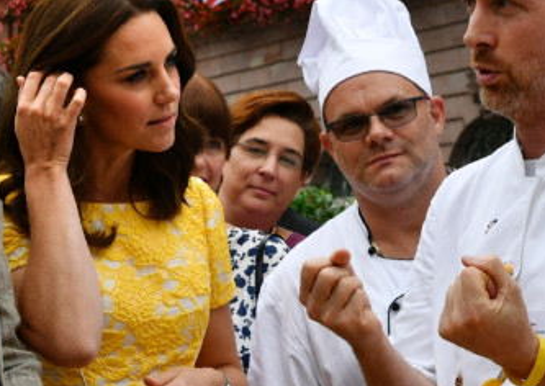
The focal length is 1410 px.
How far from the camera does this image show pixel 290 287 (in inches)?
134

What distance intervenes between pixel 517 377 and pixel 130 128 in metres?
1.07

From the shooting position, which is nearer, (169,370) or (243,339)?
(169,370)

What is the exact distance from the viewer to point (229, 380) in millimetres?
3108

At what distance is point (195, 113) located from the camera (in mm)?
4216

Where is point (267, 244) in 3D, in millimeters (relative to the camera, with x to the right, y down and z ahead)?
(-14, 141, 3830)

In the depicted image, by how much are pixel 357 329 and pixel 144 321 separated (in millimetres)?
499

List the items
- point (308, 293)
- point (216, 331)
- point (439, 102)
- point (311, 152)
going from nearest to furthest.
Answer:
point (308, 293) < point (216, 331) < point (439, 102) < point (311, 152)

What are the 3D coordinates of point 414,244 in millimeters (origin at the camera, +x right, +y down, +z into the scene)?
(361, 131, 3582)

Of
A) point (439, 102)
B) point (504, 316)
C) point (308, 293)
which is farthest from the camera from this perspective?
point (439, 102)

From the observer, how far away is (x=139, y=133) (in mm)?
2964

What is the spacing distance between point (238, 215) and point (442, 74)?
39.1 feet

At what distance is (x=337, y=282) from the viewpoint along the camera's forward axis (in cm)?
262

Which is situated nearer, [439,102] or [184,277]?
[184,277]

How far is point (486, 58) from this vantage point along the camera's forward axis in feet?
8.64

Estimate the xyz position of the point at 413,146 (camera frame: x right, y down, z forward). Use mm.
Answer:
(358, -119, 3606)

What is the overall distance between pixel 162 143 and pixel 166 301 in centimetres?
34

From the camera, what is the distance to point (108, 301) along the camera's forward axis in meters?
2.88

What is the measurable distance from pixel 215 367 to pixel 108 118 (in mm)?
628

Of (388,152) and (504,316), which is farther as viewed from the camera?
(388,152)

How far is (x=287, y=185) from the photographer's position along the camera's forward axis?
443 centimetres

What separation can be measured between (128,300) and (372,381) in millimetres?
536

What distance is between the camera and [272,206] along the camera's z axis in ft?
14.5
